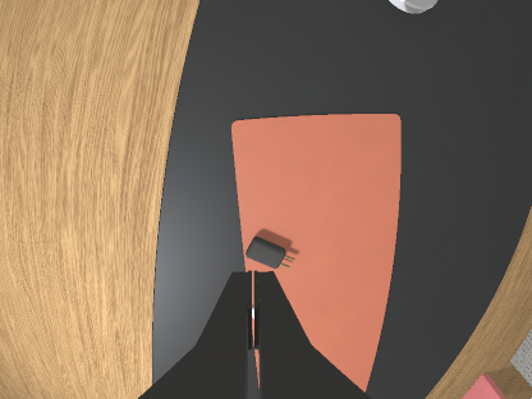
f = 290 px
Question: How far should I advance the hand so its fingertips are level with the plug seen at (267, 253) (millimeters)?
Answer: 242 mm.

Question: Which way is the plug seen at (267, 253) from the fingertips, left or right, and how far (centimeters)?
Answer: 2.0 cm right.

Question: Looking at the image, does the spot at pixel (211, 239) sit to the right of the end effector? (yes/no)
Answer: No.

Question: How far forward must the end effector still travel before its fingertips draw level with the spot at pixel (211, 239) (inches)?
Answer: 10.3 in.

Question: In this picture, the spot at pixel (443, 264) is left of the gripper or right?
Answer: Right.

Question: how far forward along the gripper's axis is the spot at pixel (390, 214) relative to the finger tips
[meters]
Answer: 0.260 m.

